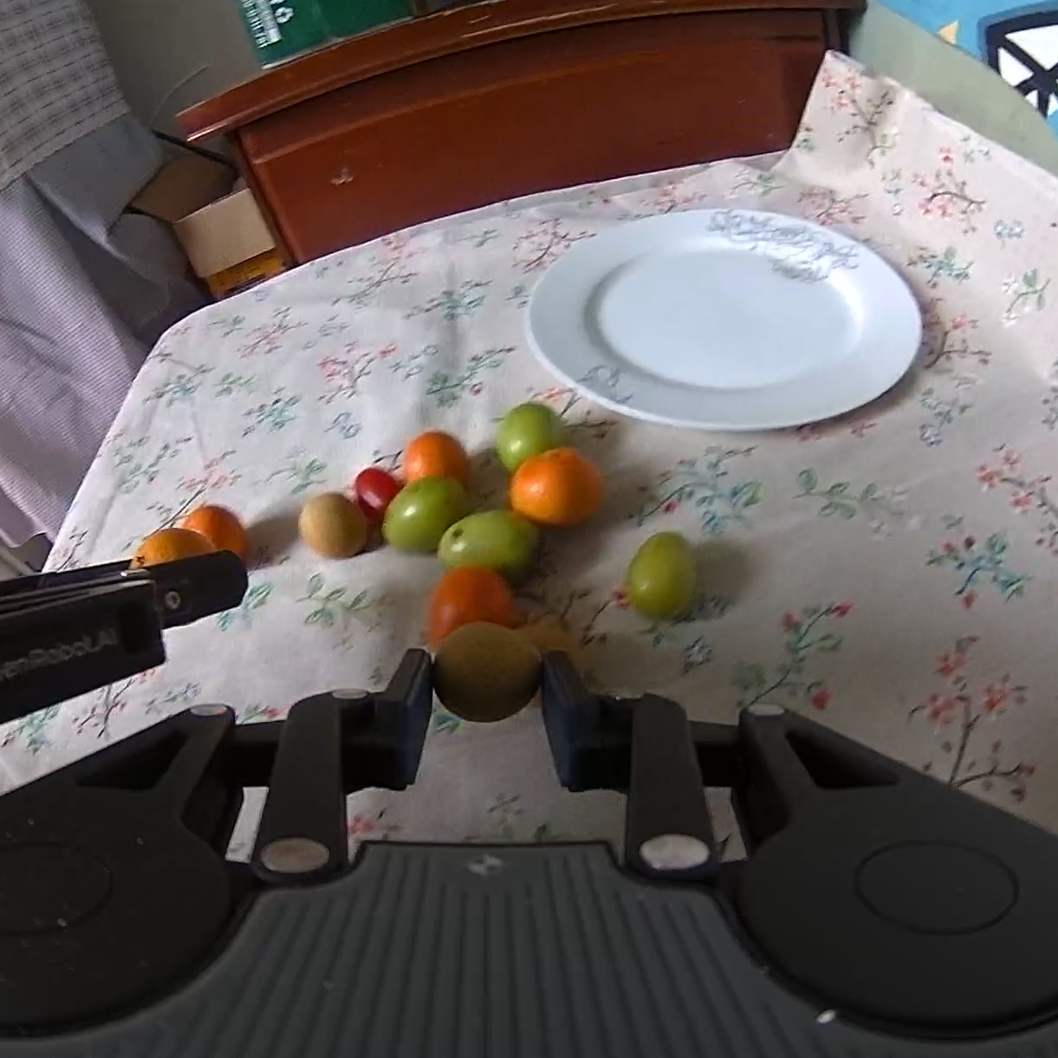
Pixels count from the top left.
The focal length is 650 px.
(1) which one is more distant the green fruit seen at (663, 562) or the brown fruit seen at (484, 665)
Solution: The green fruit
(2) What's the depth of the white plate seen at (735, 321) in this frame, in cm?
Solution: Roughly 29.9 cm
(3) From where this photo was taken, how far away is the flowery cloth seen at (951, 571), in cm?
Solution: Roughly 18.4 cm
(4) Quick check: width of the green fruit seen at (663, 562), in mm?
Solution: Roughly 22 mm
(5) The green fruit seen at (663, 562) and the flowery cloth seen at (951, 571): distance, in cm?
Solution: Roughly 10.9 cm
